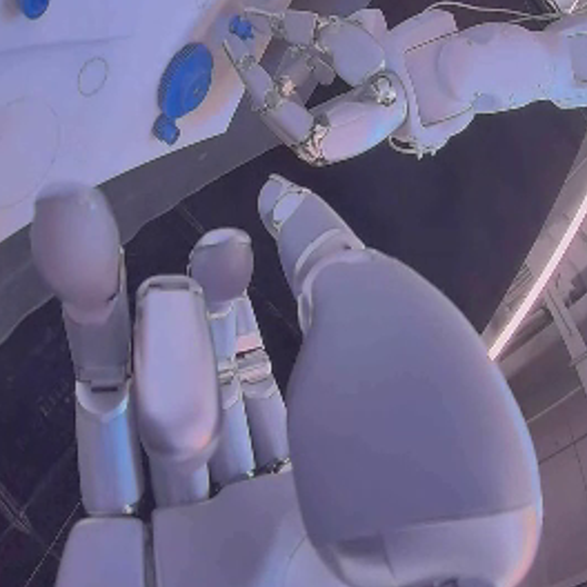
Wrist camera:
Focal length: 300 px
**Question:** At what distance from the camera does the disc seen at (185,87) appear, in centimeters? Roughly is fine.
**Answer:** About 24 cm from the camera.

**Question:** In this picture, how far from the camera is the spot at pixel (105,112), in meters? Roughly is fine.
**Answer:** It's roughly 0.19 m from the lens.

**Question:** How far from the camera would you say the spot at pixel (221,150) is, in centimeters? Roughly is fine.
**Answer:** The camera is 47 cm from the spot at pixel (221,150).

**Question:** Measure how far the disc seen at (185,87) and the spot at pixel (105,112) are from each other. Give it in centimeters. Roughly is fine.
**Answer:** Roughly 8 cm.

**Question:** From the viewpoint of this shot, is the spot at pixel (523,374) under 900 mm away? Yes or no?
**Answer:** No.

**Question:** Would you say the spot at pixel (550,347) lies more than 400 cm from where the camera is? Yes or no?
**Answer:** No.

